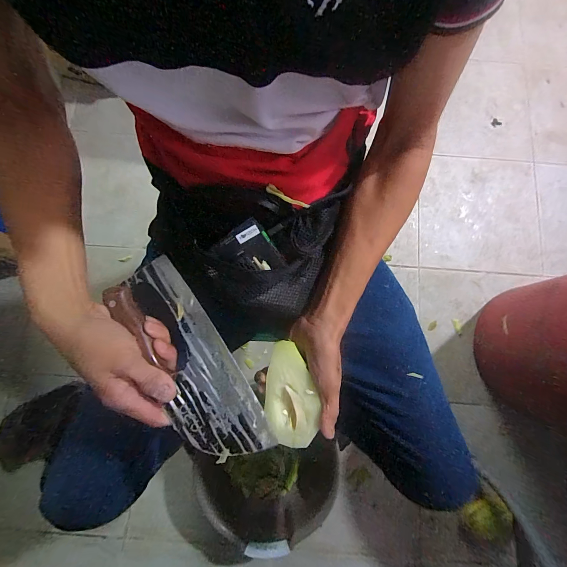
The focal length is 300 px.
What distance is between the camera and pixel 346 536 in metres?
0.78

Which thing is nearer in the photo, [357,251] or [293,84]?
[293,84]

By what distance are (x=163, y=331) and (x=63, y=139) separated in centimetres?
23.3

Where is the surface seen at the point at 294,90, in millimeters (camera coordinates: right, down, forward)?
(11, -171, 257)

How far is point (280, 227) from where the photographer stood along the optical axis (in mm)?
328

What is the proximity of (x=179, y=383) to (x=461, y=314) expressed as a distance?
2.824 feet

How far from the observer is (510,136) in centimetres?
96.9

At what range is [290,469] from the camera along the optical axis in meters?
0.85

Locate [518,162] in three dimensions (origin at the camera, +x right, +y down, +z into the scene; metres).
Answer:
(0.792, -0.406, 0.953)

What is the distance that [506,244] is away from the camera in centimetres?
90.3

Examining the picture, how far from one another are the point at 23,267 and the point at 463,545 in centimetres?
106.7

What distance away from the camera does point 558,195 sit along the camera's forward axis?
946 millimetres

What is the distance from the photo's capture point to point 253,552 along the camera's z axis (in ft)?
2.34

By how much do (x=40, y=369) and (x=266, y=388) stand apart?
1132 millimetres

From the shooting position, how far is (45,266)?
0.29 m

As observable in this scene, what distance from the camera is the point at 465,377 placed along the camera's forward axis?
85.9 centimetres

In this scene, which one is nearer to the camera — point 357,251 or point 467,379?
point 357,251

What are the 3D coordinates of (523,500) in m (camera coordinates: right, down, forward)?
(0.569, 0.512, 0.691)

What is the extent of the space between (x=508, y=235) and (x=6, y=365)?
1.70m

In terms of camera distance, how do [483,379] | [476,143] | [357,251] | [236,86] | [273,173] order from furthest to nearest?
1. [476,143]
2. [483,379]
3. [357,251]
4. [273,173]
5. [236,86]

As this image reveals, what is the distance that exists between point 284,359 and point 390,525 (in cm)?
77.4

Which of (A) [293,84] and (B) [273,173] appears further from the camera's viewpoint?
(B) [273,173]

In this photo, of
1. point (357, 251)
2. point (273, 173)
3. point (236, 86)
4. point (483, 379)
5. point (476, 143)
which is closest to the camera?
point (236, 86)
